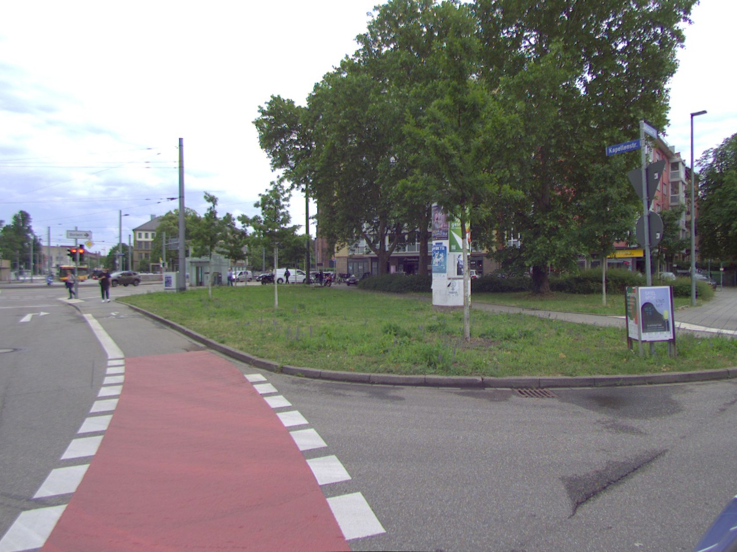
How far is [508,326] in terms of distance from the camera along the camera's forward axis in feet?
37.5

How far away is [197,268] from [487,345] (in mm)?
46778

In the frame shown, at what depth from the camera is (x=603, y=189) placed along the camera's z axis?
18.1m

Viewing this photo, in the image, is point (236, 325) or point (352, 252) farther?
point (352, 252)

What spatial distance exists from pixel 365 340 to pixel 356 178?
2190 centimetres

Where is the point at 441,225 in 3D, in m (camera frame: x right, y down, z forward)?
(2.52, -1.70, 15.77)

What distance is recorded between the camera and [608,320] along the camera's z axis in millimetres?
13097

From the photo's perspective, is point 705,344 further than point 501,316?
No

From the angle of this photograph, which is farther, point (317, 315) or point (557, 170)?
point (557, 170)

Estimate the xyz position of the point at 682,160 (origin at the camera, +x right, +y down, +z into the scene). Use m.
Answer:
(38.21, -13.46, 54.28)

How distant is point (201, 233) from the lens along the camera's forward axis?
24726 millimetres

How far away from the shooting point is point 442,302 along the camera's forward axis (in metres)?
15.7

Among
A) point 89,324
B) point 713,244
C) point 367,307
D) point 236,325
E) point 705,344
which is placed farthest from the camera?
point 713,244

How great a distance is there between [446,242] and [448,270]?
95 cm

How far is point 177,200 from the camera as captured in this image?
3127 cm

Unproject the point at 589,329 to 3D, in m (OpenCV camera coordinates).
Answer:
(5.41, 1.26, 11.03)

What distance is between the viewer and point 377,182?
80.6 ft

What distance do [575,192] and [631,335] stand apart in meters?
17.1

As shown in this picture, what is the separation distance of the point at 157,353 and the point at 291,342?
8.24 ft

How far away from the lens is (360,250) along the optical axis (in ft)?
187

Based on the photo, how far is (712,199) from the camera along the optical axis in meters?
49.6

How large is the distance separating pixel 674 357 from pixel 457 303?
8658 mm

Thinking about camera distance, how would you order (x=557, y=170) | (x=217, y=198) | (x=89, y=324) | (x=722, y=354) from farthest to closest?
1. (x=217, y=198)
2. (x=557, y=170)
3. (x=89, y=324)
4. (x=722, y=354)
